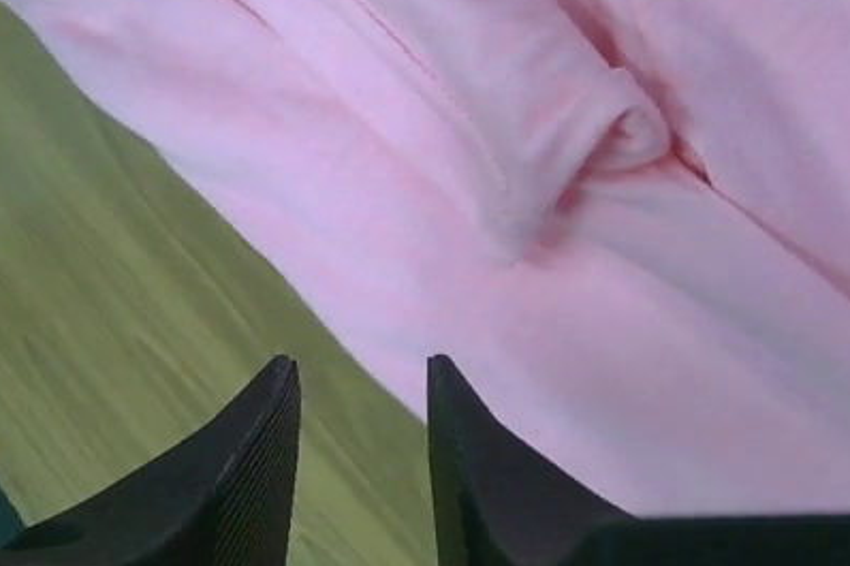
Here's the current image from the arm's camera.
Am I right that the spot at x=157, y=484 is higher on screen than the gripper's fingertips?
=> No.
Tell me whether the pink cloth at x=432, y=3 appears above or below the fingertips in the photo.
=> Above.
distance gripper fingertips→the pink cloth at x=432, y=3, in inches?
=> About 3.6 inches.
